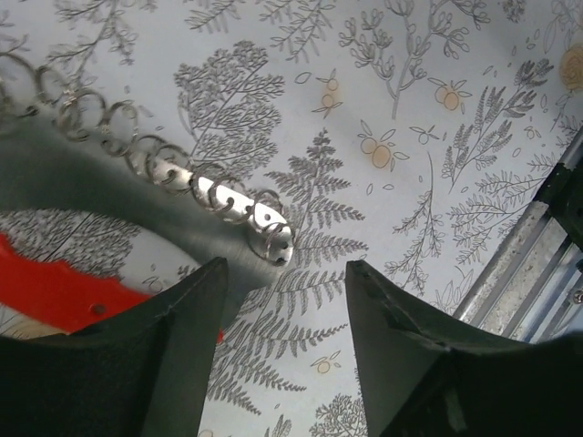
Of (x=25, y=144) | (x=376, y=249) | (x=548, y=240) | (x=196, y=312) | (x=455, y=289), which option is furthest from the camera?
(x=548, y=240)

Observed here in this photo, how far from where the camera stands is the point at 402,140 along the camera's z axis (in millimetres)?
203

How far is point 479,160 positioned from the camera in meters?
0.222

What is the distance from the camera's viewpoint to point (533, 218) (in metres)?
0.242

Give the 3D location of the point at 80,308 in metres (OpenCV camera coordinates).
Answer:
(-0.095, 0.038, 0.157)

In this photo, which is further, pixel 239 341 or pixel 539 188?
pixel 539 188

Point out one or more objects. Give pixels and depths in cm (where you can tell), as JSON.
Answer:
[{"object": "red tag", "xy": [55, 291], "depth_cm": 15.3}, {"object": "keyring", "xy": [210, 196]}]

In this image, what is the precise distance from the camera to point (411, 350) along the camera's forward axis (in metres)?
0.072

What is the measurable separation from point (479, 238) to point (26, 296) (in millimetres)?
249

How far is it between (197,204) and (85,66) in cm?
7.6

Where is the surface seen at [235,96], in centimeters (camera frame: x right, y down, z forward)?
(-2.8, -6.2, 17.2)

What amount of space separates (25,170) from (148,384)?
5.11 inches

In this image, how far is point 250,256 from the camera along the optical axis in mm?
183

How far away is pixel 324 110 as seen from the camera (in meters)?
0.187

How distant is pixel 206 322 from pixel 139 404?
46 millimetres

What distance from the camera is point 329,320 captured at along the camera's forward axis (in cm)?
20.2

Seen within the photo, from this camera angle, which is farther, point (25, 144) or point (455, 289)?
point (455, 289)

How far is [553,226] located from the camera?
248mm
